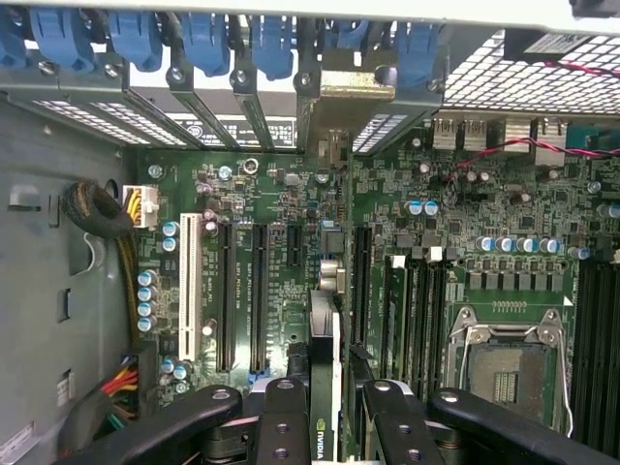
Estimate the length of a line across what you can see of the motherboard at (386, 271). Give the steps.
Physical size ≈ 27.4 cm
Endpoints: (140, 255), (578, 285)
Size in pixels = √((578 − 140)² + (285 − 255)²) = 439 px
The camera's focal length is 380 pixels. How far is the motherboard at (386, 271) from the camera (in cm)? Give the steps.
Depth = focal length × physical size ÷ size in pixels = 380 × 27.4 ÷ 439 = 23.7 cm
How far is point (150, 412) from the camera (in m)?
0.222
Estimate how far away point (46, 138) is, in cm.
15.5
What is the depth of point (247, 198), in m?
0.231
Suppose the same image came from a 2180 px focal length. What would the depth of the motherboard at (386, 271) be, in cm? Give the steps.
Depth = focal length × physical size ÷ size in pixels = 2180 × 27.4 ÷ 439 = 136.1 cm
